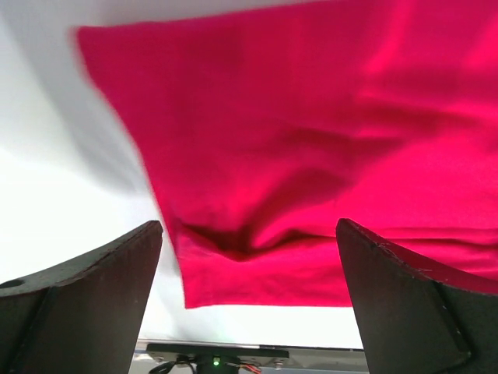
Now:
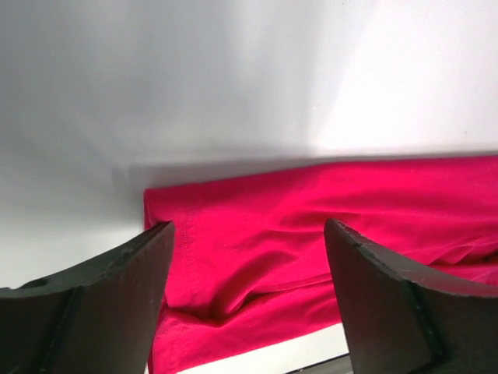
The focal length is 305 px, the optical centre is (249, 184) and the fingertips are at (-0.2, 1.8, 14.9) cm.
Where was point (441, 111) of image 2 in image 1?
out of view
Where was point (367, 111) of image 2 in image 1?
out of view
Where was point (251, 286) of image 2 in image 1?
[286, 217]
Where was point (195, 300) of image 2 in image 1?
[216, 223]
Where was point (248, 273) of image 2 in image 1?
[281, 198]
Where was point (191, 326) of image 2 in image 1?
[208, 252]
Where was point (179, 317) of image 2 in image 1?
[191, 237]
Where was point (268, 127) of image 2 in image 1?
out of view
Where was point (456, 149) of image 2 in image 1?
out of view
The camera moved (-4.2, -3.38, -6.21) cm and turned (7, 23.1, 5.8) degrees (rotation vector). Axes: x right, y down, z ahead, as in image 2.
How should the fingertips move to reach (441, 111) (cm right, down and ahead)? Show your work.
Same point in image 1: out of view, so can't triangulate
Depth: about 16.7 cm
Right of the camera: about 10.7 cm
Down from the camera: about -4.0 cm
From the fingertips = (right, down, depth) - fingertips = (10.7, -4.0, 16.7) - (-0.2, 1.8, 14.9) = (10.9, -5.8, 1.8) cm
Between the fingers? no
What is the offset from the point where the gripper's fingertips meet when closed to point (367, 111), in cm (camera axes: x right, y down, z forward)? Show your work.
Same point in image 1: out of view, so can't triangulate
Depth: about 14.9 cm
Right of the camera = (x - centre x) * depth / focal length = (367 - 249) * 14.9 / 305 = 5.8 cm
Down from the camera = (y - centre y) * depth / focal length = (111 - 184) * 14.9 / 305 = -3.6 cm
From the fingertips = (right, down, depth) - fingertips = (5.8, -3.6, 14.9) - (-0.2, 1.8, 14.9) = (6.0, -5.4, 0.0) cm
Between the fingers? no
